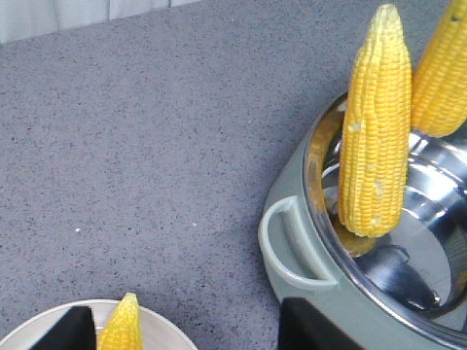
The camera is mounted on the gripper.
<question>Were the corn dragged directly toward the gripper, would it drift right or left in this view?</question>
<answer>left</answer>
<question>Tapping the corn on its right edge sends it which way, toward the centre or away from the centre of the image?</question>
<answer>toward the centre</answer>
